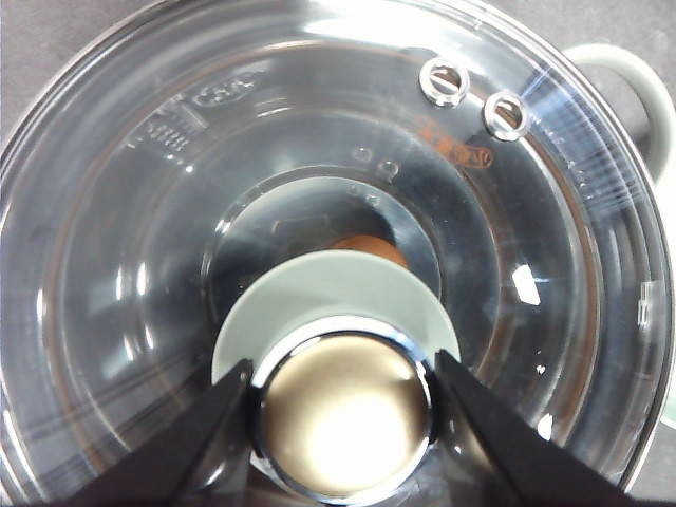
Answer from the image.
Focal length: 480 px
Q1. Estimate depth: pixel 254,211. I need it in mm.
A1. Around 264mm.

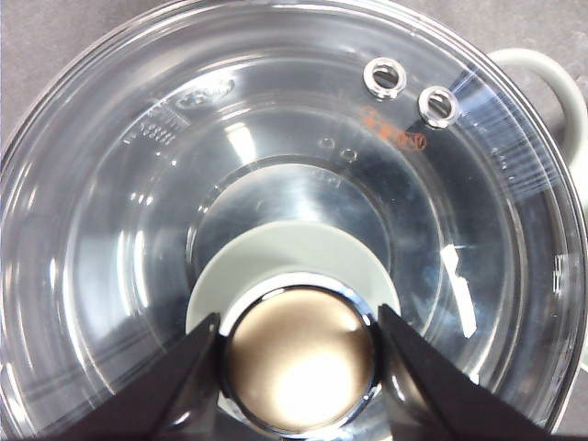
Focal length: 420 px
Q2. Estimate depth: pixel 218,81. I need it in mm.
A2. Around 186mm.

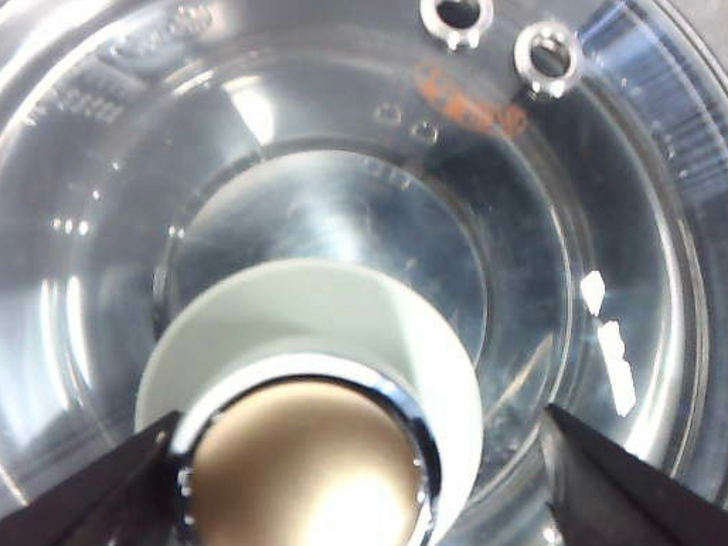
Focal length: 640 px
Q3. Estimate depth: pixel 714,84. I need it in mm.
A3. Around 155mm.

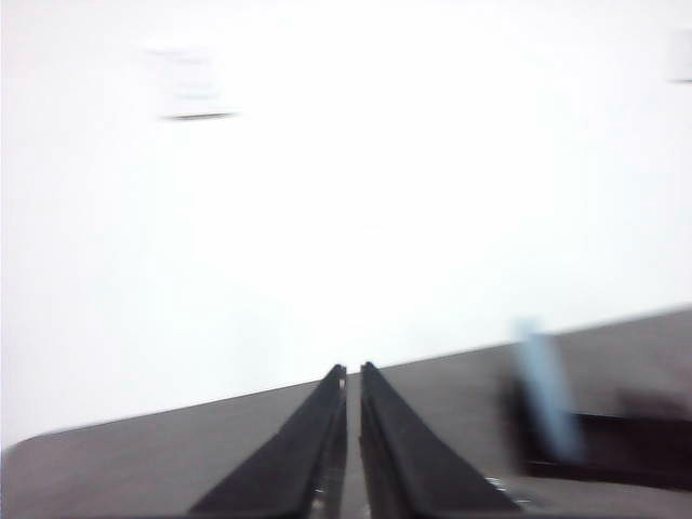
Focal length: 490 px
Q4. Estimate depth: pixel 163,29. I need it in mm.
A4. Around 680mm.

